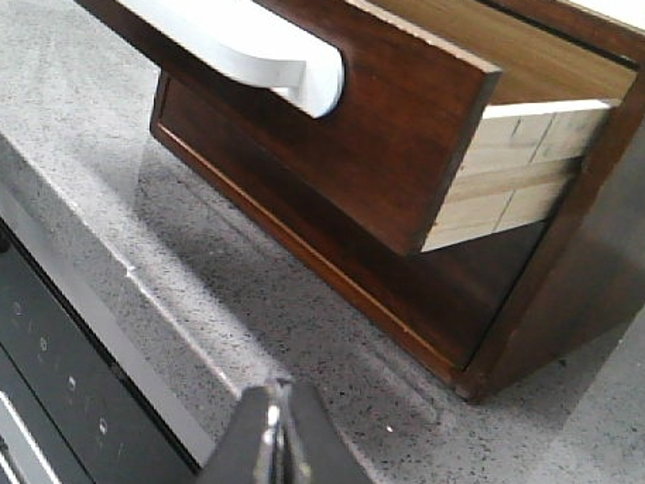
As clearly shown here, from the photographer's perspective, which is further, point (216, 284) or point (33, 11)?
point (33, 11)

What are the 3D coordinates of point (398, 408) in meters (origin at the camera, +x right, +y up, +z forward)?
(0.041, -0.090, 0.376)

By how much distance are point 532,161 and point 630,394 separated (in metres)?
0.238

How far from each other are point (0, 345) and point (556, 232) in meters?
0.446

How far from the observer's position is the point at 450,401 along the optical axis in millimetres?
396

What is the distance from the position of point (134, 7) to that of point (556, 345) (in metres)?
0.320

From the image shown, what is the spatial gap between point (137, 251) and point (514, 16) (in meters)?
0.251

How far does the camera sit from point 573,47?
1.104 feet

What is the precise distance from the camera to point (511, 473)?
36.2 centimetres

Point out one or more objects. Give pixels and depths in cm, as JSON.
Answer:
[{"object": "drawer", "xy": [390, 122], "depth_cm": 27.0}]

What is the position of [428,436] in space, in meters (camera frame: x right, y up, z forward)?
(0.055, -0.102, 0.365)

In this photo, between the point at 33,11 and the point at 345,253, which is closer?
the point at 345,253

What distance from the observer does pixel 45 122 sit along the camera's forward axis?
53.5 centimetres

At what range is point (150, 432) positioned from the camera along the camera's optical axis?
0.398m

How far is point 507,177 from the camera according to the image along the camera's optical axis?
298 millimetres

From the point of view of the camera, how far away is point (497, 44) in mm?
368

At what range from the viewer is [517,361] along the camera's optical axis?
0.407 m

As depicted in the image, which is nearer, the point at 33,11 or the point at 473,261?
the point at 473,261
